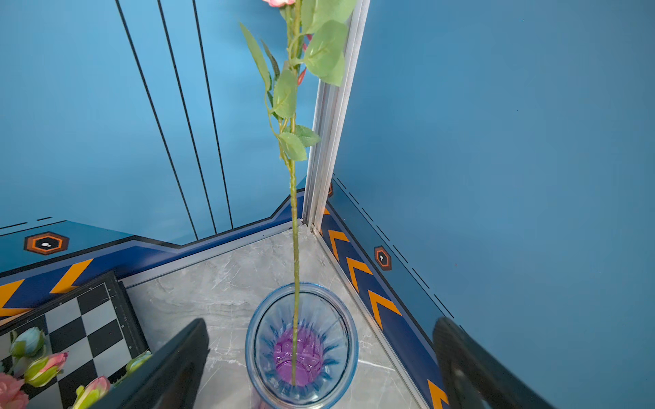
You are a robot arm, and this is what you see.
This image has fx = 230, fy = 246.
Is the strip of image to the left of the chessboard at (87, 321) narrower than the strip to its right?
yes
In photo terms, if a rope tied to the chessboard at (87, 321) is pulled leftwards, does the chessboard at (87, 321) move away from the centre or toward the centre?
away from the centre
